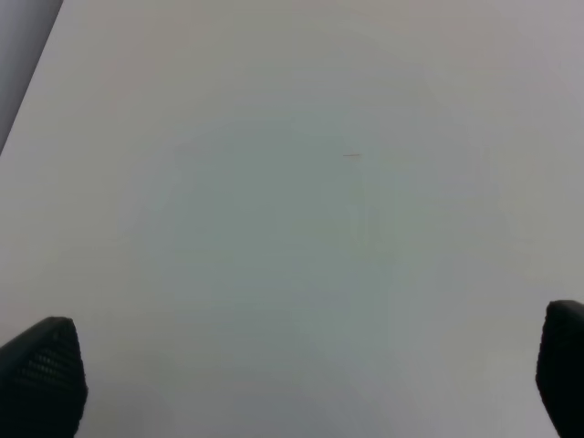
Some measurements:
How far back from the lens is the surface at (487, 155)? Reply in plain English.
From the look of it, the surface at (487, 155) is 18 inches from the camera.
How far back from the lens is the surface at (515, 99)? Reply in plain English.
From the look of it, the surface at (515, 99) is 19 inches from the camera.
How far back from the lens is the surface at (58, 172)? Reply in plain English.
From the look of it, the surface at (58, 172) is 18 inches from the camera.
